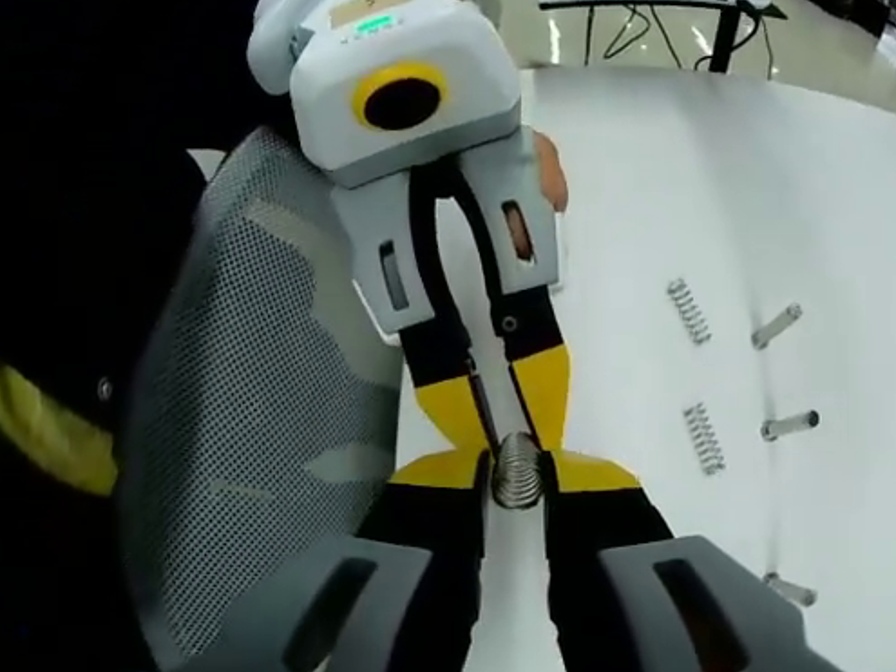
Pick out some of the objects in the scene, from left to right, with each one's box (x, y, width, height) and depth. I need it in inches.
1. gray mesh chair: [118, 130, 282, 538], 7.4 in
2. metal cylinder: [751, 304, 51, 46], 9.6 in
3. metal cylinder: [760, 411, 60, 31], 6.9 in

